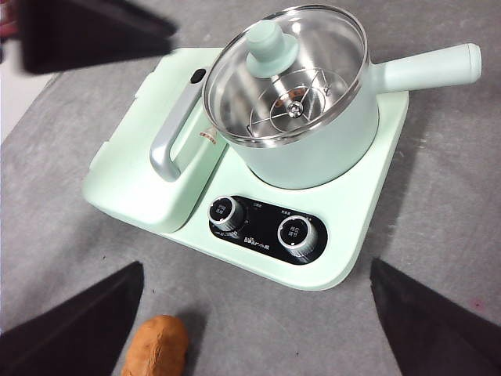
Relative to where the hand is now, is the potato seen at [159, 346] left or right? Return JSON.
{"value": "left"}
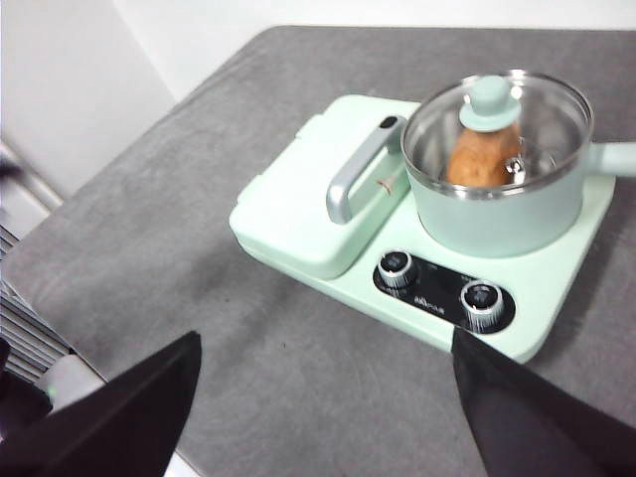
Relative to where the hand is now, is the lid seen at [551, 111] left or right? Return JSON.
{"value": "right"}
